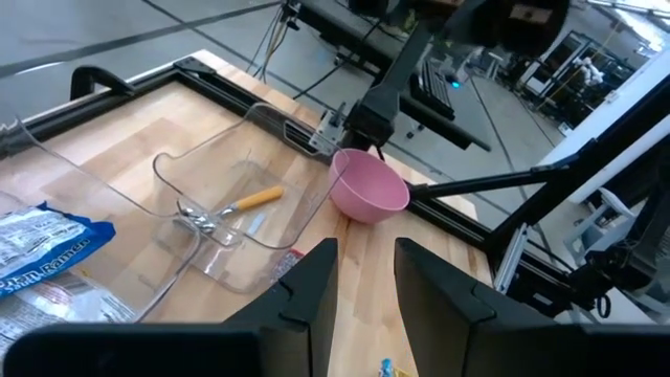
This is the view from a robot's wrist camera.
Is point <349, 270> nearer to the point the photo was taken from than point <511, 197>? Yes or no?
yes
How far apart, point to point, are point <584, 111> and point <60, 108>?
Point <584, 111> and point <60, 108> sit about 571.5 cm from each other.
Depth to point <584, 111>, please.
Seen from the camera, point <584, 111> lies at a depth of 462.5 cm.
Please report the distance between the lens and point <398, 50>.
In this image, the depth of point <398, 50> is roughly 103.9 cm.
